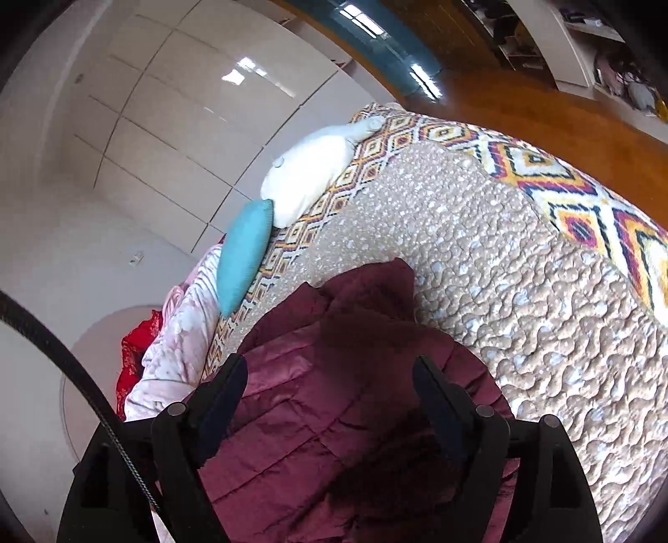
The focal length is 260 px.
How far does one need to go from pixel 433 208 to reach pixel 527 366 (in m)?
0.28

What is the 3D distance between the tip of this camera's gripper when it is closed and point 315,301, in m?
0.25

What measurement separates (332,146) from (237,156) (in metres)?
1.48

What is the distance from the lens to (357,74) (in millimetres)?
1793

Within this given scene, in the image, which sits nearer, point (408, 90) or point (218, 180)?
point (218, 180)

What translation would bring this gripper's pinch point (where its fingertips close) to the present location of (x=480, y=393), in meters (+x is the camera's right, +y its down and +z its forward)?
(0.096, 0.031, 0.004)

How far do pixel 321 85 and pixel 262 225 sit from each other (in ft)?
5.06

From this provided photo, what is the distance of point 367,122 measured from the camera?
0.70 m

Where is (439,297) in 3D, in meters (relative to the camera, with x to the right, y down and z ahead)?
(0.133, 0.012, 0.289)

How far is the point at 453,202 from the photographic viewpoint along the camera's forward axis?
1.122 feet

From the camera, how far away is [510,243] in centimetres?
23.9

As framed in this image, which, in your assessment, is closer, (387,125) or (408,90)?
(387,125)

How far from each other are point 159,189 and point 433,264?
2.45m

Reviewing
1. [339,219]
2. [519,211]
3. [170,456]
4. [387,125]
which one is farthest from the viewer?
[387,125]

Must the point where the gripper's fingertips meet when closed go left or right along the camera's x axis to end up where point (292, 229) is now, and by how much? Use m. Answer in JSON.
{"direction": "left", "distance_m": 0.129}

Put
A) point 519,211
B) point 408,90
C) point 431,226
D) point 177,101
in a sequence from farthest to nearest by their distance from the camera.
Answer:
point 408,90 > point 177,101 > point 431,226 > point 519,211

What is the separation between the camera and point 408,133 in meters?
0.58

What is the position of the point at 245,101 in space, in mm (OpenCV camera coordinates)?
(-650, -1448, 1539)

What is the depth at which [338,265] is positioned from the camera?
1.655ft

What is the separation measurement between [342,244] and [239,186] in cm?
184.2

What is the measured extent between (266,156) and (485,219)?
2.01 metres

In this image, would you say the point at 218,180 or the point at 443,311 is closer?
the point at 443,311

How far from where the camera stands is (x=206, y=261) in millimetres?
1260

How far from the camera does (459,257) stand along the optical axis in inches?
11.39

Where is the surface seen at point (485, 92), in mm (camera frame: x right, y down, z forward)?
(1210, -1496, 1264)

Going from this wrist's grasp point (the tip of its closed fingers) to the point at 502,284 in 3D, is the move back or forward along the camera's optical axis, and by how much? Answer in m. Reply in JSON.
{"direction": "forward", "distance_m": 0.099}

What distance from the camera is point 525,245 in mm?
223
